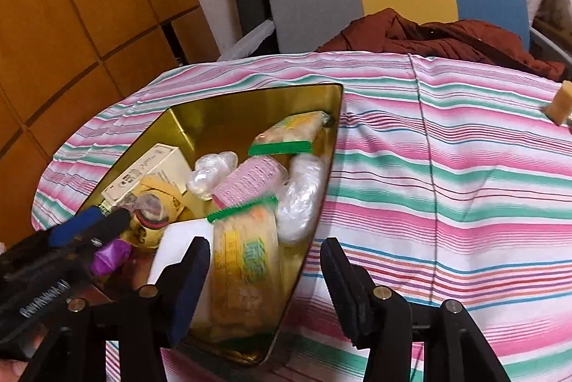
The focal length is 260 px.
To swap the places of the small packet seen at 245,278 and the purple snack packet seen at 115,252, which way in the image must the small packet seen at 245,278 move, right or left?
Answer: Left.
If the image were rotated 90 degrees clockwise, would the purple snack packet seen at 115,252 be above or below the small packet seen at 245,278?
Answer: Above.
